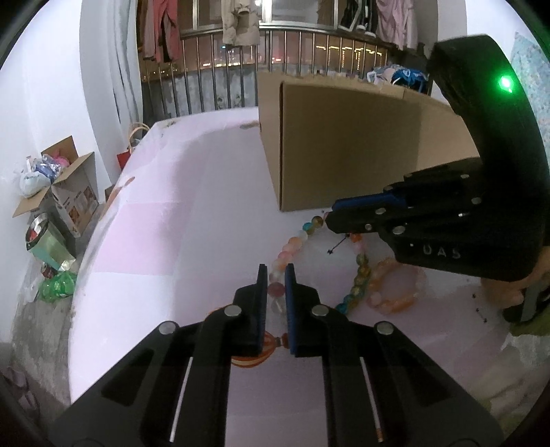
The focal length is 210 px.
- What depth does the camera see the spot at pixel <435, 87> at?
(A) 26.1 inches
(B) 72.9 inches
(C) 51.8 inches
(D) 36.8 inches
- (D)
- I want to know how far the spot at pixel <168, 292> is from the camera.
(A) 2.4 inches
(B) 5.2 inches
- (B)
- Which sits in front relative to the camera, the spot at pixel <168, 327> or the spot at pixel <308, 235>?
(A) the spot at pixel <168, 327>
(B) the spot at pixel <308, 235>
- (A)
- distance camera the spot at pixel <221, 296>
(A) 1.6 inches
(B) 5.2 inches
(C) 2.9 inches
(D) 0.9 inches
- (B)
